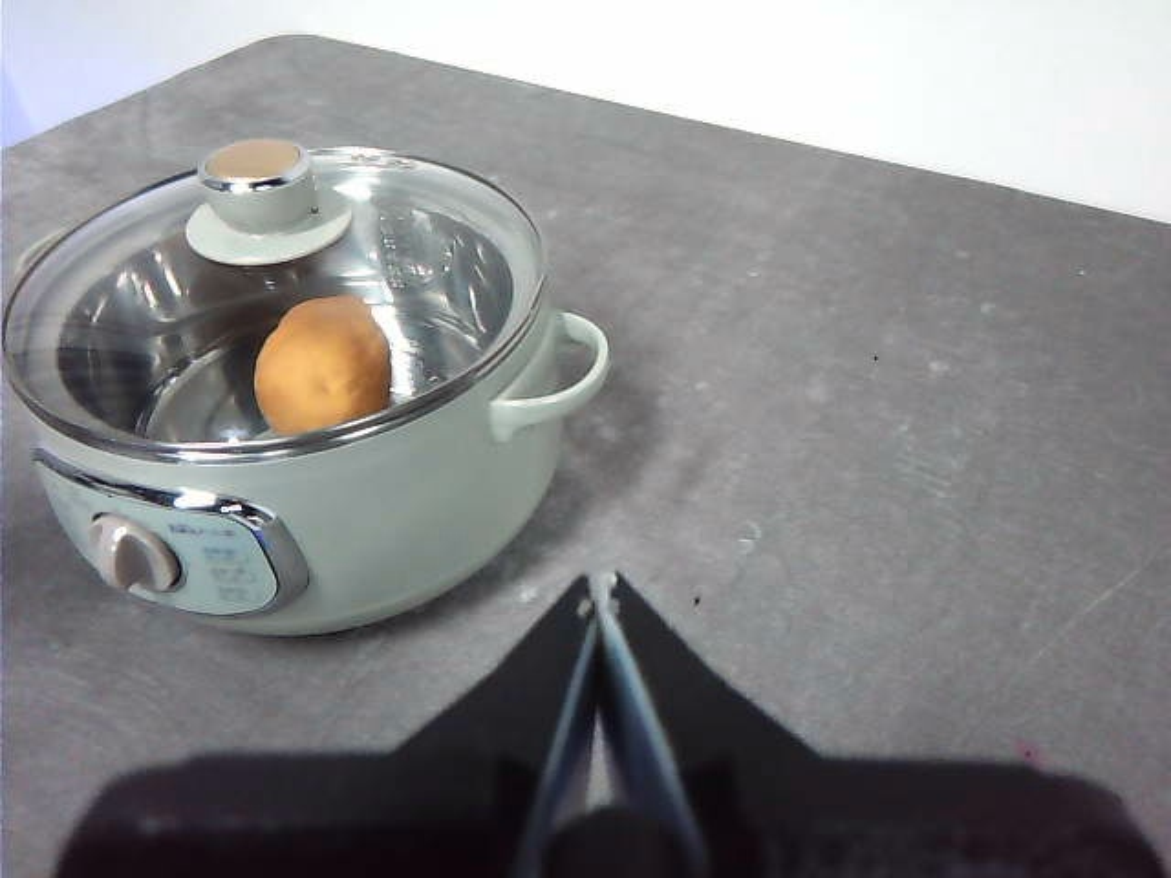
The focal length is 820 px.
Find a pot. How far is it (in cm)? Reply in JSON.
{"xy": [229, 522], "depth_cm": 31.3}
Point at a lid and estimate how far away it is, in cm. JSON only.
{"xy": [139, 324], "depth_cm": 41.0}
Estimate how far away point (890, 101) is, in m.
0.737
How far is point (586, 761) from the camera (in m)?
0.110
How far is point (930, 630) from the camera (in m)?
0.408
